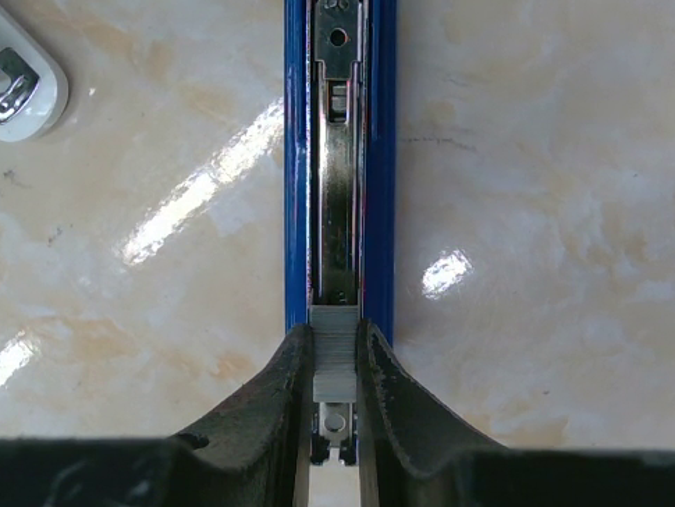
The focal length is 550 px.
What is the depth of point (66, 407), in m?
0.20
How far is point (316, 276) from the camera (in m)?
0.15
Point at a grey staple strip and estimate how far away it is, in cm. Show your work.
Position in the image: (334, 325)
Edges: (334, 307), (334, 401)
Apparent span = 401 − 307 = 94 px
Real span ≈ 2.6 cm
Depth = focal length × real span / apparent span = 550 × 2.6 / 94 = 15.2 cm
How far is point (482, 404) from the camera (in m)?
0.19
